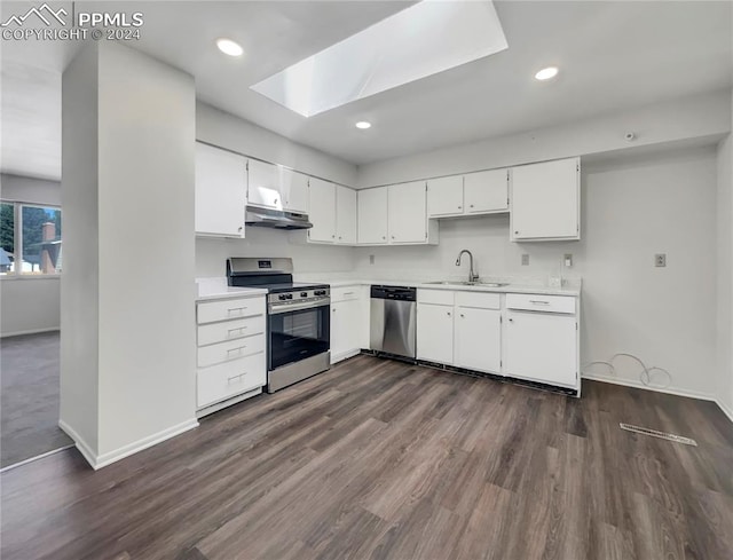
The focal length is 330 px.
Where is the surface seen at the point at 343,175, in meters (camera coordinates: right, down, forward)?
(-0.32, -1.42, 4.45)

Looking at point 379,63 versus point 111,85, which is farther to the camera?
point 379,63

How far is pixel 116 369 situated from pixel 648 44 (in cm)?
390

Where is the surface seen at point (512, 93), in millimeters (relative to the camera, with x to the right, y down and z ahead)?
(1176, -1503, 2633)

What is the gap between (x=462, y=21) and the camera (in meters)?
2.17

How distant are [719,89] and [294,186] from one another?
3816mm

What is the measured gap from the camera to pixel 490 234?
3.93 m

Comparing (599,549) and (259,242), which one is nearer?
(599,549)

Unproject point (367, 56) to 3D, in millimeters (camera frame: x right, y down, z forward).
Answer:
(5, -1825, 2672)

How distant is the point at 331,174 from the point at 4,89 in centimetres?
300

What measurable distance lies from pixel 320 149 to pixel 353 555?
12.7 feet

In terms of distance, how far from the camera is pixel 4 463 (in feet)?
6.51

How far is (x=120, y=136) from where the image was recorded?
2.04 metres

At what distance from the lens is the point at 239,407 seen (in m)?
2.76

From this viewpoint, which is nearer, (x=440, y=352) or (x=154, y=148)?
(x=154, y=148)

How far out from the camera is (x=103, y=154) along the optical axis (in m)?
1.97

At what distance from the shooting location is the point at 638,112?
2873mm

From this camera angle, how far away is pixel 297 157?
376cm

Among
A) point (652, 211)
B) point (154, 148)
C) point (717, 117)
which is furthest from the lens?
point (652, 211)

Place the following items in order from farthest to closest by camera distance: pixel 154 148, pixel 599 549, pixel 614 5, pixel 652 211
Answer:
pixel 652 211 → pixel 154 148 → pixel 614 5 → pixel 599 549

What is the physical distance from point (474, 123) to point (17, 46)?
3436mm

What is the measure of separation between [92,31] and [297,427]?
282 centimetres

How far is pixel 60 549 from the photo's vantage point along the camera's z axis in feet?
4.57
